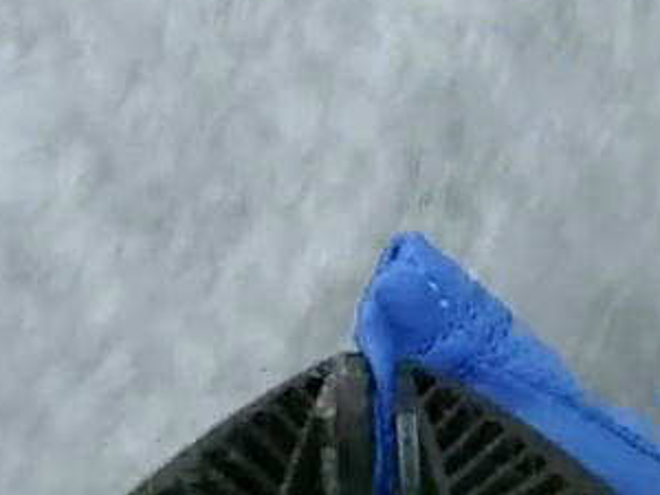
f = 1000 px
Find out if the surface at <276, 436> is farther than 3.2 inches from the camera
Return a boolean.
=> True
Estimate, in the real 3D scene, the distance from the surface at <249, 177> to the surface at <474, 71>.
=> Roughly 2.2 inches
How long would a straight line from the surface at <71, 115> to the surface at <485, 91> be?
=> Roughly 3.5 inches
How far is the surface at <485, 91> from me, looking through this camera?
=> Roughly 8.7 inches
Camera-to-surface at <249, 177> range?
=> Roughly 8.6 inches
